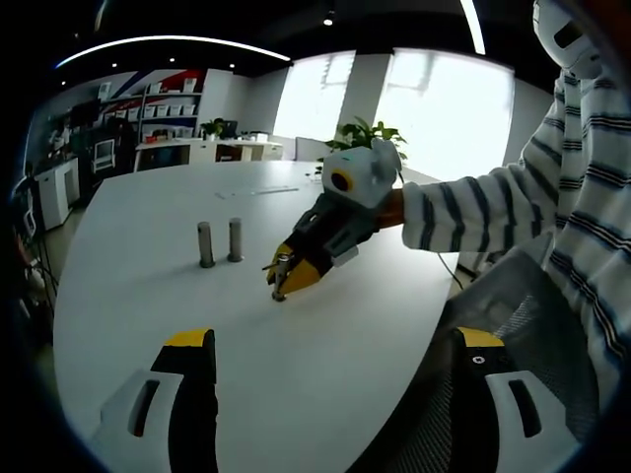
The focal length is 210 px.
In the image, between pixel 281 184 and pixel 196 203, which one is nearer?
pixel 196 203

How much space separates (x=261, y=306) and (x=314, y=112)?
12.603 ft

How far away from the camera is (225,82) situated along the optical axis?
3.657 meters

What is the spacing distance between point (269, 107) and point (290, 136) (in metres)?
1.125

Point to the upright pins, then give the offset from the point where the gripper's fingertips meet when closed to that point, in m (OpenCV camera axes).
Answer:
(207,245), offset (-0.174, -0.051, 0.140)

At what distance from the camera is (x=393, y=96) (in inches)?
89.00

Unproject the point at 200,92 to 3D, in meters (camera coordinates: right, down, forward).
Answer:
(-3.108, -3.563, 3.336)

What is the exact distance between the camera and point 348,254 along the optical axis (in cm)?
22.9

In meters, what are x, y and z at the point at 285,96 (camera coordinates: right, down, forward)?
(-0.945, -3.061, 3.596)

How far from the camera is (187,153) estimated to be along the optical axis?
217.9 centimetres

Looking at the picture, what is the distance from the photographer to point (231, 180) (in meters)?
0.674

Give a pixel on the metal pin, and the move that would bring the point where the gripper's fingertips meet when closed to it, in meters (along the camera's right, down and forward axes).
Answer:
(280, 278), offset (-0.057, -0.018, 0.102)

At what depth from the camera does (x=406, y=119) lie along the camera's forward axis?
7.434 feet

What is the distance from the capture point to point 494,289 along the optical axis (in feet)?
0.770

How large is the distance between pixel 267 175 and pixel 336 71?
327.1 centimetres

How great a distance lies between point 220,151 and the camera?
10.732 ft

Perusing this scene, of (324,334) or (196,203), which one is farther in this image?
(196,203)

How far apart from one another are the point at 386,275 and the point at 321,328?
0.176 metres

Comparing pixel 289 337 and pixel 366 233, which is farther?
pixel 366 233
